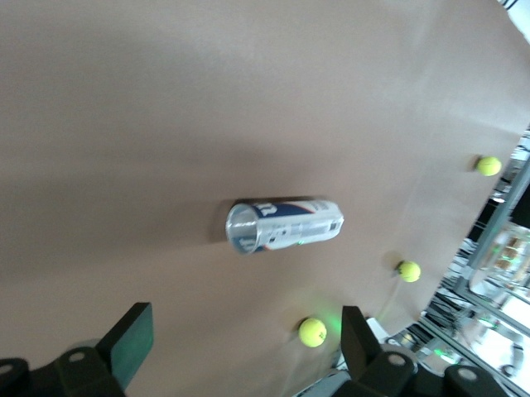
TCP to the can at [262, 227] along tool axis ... 29.3 cm
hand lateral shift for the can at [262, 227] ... right by 0.2 cm
